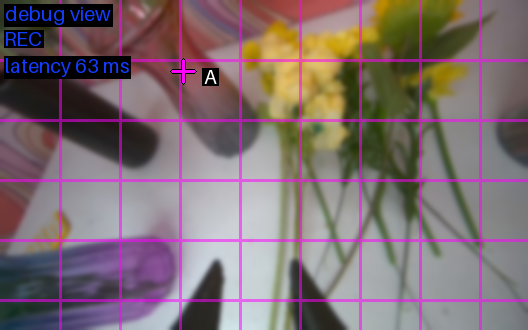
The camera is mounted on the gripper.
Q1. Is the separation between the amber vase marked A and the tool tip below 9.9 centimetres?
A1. No

